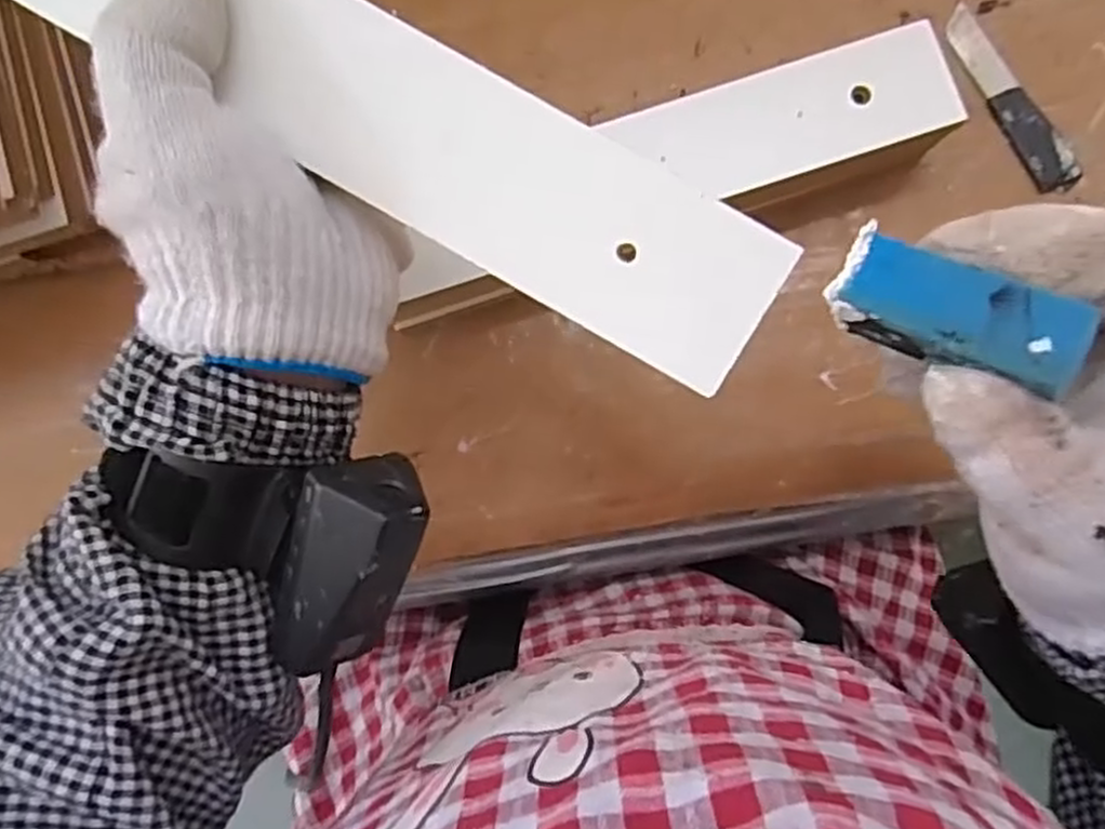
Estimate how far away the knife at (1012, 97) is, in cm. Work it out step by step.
Edge pixels: (953, 10), (1067, 190)
True span across the view ≈ 10.6 cm
Span in pixels = √((1067 − 953)² + (190 − 10)²) = 213 px
Focal length ≈ 830 px
Depth = focal length × true span ÷ span in pixels = 830 × 10.6 ÷ 213 = 41.3 cm
